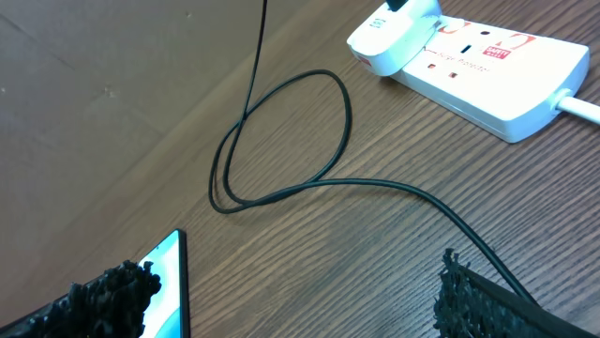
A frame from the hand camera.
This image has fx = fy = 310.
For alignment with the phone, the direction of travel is left.
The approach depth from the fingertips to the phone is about 12.9 cm.
